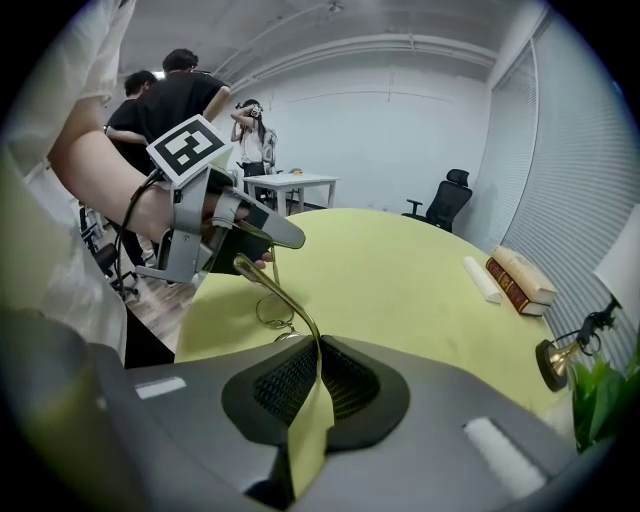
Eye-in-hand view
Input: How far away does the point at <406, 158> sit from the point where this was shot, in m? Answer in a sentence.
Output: Along the camera's viewing axis, the point at <406, 158> is 1.724m out.
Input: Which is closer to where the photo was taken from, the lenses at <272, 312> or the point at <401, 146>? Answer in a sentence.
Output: In this photo, of the lenses at <272, 312> and the point at <401, 146>, the one closer to the camera is the lenses at <272, 312>.
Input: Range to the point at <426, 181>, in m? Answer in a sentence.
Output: The z-distance from the camera to the point at <426, 181> is 1.706m.
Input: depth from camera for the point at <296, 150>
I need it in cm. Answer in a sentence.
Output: Seen from the camera, the point at <296, 150> lies at a depth of 262.4cm.
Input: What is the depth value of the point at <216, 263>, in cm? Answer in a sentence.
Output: The point at <216, 263> is at a depth of 15.5cm.
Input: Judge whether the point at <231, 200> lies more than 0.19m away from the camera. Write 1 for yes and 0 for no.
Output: 0
